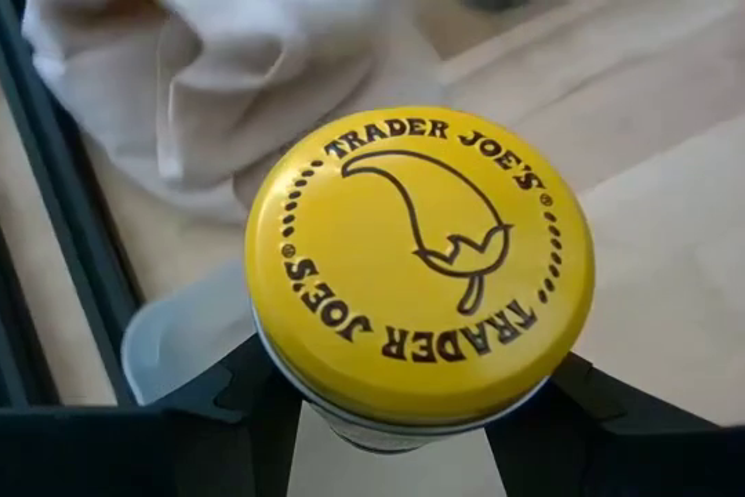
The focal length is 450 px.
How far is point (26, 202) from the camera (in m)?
0.232
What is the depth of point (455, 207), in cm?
6.2
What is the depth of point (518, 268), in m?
0.059
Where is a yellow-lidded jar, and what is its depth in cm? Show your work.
Pixel: (420, 262)
Edge pixels: (256, 321), (583, 217)
Size in pixels = √((583 − 256)² + (321 − 217)²) = 343 px
True size ≈ 4.8 cm
Distance from the camera = focal length × true size / size in pixels = 450 × 4.8 / 343 = 6.3 cm
